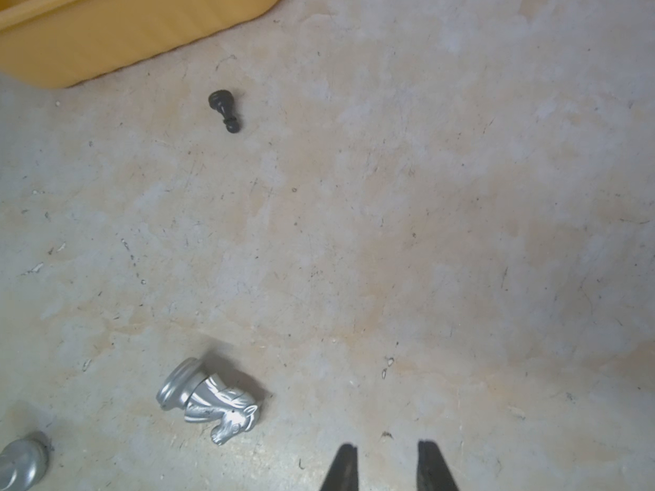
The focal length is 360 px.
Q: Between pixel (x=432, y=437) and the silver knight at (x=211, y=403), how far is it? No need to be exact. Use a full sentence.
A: As the crow flies, the silver knight at (x=211, y=403) to pixel (x=432, y=437) is 12 cm.
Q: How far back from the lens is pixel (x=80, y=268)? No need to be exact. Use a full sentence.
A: From the viewpoint of this photo, pixel (x=80, y=268) is 27 cm away.
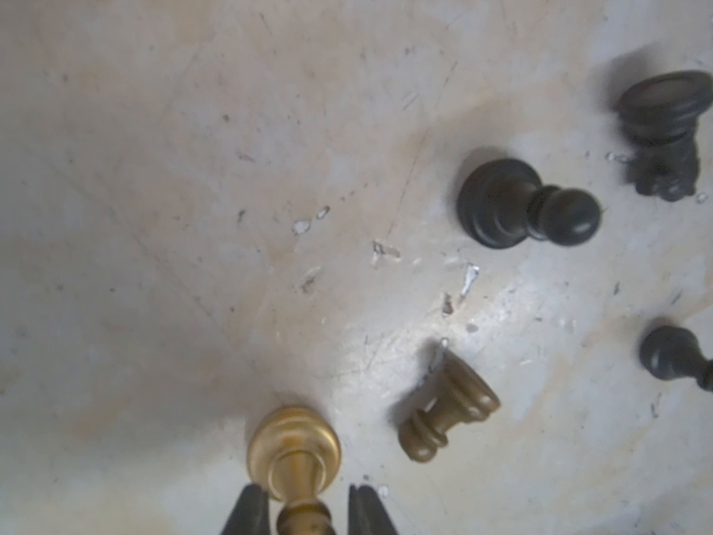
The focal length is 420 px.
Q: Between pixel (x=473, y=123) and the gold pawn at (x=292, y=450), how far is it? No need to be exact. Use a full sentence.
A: As the crow flies, the gold pawn at (x=292, y=450) to pixel (x=473, y=123) is 9 cm.
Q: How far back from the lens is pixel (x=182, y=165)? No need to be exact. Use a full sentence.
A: From the viewpoint of this photo, pixel (x=182, y=165) is 9 cm away.
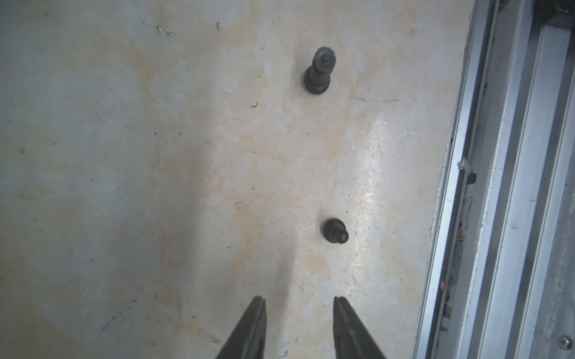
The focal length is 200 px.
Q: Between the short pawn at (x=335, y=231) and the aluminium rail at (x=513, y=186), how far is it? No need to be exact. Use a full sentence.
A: As the crow flies, the aluminium rail at (x=513, y=186) to the short pawn at (x=335, y=231) is 14 cm.
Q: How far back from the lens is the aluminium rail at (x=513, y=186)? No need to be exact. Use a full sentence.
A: From the viewpoint of this photo, the aluminium rail at (x=513, y=186) is 14 cm away.
